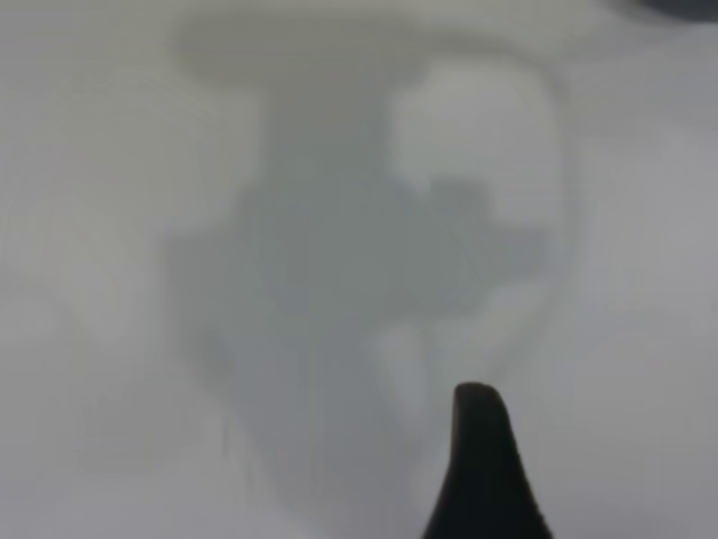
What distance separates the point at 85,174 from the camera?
0.959 feet

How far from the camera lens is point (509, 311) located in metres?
0.309

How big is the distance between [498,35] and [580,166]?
0.065m

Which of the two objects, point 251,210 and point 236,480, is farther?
point 236,480

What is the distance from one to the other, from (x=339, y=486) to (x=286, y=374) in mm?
62

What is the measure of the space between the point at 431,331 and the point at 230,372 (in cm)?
9.4

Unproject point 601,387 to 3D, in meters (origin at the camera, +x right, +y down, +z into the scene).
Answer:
(0.108, 0.051, 0.319)

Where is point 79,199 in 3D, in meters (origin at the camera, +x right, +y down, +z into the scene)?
(-0.122, -0.033, 0.295)

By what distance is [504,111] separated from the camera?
287 mm

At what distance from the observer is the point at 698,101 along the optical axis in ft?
0.941

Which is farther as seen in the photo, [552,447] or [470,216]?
[552,447]

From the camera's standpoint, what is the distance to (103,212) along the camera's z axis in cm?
29.6

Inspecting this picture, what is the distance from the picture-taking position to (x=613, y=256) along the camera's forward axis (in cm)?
30.3

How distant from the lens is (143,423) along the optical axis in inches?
12.62

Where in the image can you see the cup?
[674,6]

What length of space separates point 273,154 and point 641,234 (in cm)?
16.2

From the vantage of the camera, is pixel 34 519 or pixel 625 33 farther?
pixel 34 519

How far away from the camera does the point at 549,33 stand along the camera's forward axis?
0.280 metres
